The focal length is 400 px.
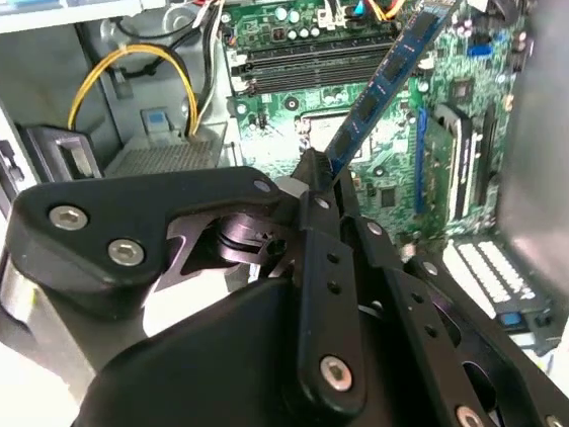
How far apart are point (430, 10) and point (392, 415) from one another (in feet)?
0.446

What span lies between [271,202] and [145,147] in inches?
9.89

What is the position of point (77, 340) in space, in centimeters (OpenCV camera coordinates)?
(-3.5, 2.1, 6.8)

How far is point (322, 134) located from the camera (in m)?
0.351

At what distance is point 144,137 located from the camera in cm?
35.6

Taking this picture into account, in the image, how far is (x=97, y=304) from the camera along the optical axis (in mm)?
72

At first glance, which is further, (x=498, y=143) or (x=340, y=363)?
(x=498, y=143)

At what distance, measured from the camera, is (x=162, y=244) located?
0.080 meters

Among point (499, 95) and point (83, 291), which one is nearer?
point (83, 291)

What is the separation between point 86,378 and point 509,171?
15.48 inches

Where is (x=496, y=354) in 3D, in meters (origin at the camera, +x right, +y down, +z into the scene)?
(0.052, 0.034, 0.097)

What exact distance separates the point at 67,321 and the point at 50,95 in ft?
0.719

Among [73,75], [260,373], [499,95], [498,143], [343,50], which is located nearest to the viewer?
[260,373]

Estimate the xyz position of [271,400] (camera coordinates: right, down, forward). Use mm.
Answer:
(-2, 30, 65)

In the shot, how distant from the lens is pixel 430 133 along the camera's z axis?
329mm

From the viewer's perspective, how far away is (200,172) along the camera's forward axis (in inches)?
4.21

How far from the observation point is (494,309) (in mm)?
332

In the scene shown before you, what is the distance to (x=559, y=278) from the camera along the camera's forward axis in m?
0.317

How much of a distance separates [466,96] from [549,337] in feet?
0.673

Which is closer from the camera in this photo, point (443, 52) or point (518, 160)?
point (443, 52)

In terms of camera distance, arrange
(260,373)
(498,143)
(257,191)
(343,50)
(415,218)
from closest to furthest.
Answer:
(260,373) → (257,191) → (343,50) → (498,143) → (415,218)

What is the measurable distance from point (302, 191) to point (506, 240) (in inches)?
13.50

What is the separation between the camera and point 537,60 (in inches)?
12.05
